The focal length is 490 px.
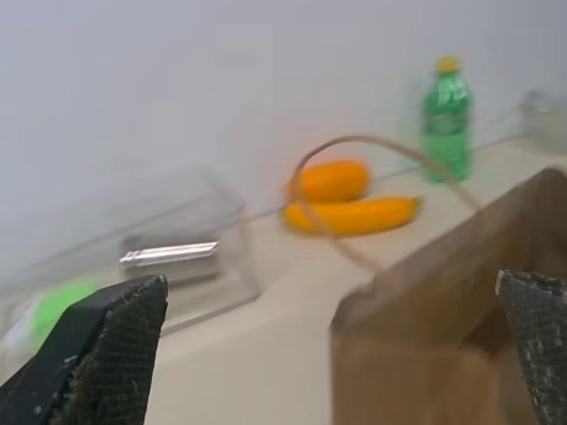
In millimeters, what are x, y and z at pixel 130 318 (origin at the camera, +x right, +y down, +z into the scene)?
(-26, 18, 82)

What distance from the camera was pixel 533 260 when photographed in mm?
267

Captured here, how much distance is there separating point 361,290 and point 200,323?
0.278 metres

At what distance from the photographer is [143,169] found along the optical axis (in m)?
0.599

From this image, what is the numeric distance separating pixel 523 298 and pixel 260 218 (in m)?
0.583

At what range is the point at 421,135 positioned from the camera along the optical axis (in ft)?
2.410

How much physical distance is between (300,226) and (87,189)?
10.13 inches

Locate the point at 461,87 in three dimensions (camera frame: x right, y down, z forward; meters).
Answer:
(0.233, -0.164, 0.643)

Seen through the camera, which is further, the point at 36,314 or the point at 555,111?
the point at 555,111

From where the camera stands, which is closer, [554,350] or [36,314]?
[554,350]

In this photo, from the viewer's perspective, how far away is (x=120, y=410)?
75 millimetres

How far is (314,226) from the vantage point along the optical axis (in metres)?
0.587

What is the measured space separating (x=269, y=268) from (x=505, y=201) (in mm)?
310

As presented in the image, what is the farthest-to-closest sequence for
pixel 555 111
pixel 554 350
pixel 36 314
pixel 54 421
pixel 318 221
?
1. pixel 555 111
2. pixel 318 221
3. pixel 36 314
4. pixel 554 350
5. pixel 54 421

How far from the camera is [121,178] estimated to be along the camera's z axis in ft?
1.946

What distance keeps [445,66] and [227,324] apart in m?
0.432

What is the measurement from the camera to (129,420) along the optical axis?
0.259 feet

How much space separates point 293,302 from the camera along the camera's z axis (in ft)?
1.533

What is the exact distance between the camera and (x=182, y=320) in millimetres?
469

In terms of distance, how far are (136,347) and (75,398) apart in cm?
2.2

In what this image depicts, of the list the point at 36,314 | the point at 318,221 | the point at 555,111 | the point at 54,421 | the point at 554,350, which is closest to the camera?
the point at 54,421

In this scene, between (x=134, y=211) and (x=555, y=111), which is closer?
(x=134, y=211)

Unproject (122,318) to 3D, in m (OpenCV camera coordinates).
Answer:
(-0.026, 0.017, 0.078)
